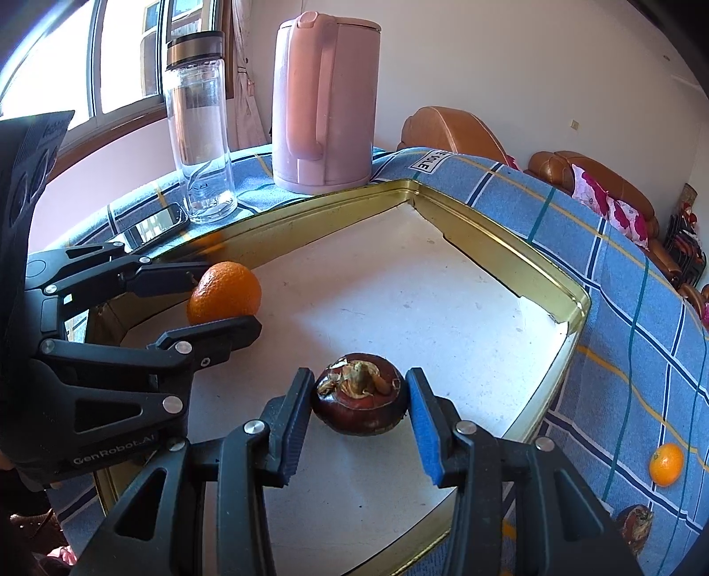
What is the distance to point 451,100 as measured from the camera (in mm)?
1687

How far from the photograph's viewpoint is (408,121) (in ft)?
4.824

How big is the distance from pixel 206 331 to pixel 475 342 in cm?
15.7

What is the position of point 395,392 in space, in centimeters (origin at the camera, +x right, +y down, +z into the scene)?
(1.5, 3.5, 10.5)

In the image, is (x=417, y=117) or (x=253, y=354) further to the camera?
(x=417, y=117)

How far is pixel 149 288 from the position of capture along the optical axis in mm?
119

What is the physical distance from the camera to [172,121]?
18.0cm

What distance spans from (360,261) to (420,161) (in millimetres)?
200

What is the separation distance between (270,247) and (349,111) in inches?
7.41

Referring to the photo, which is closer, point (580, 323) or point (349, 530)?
point (349, 530)

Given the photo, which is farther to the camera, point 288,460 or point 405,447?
point 405,447

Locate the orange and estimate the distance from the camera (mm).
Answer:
(224, 292), 125 mm

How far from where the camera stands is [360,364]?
109 mm

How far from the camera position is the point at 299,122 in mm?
203

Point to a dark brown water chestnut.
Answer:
(359, 398)

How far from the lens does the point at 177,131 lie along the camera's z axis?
0.188 m

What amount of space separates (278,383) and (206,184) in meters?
0.232

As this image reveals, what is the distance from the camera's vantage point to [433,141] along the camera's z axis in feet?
3.643

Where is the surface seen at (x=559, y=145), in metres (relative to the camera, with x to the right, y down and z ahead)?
(1.903, -1.503, 1.694)
